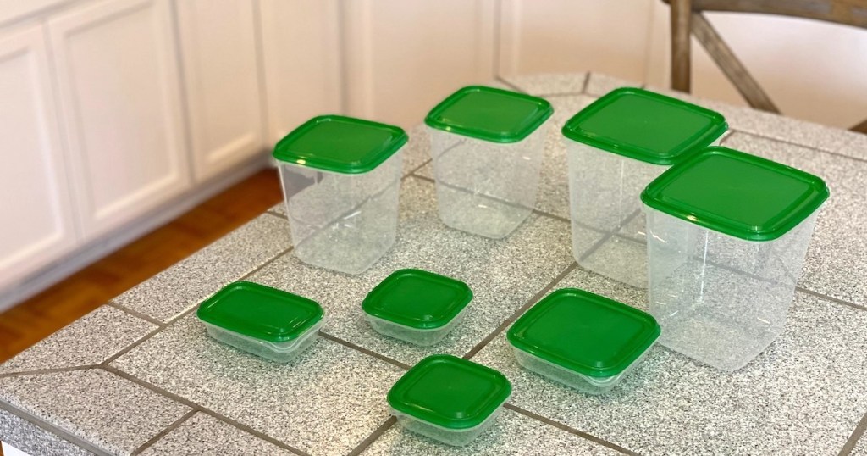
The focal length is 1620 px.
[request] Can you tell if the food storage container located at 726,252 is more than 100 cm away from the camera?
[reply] yes
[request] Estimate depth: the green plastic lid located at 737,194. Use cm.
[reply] It's about 168.3 cm away.
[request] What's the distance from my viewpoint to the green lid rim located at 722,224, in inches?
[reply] I'd say 64.1 in.
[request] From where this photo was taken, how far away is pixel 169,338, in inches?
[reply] 69.7 in, roughly.
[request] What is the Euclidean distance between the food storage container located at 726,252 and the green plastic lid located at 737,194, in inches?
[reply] 2.5 in
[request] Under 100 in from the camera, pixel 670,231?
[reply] yes
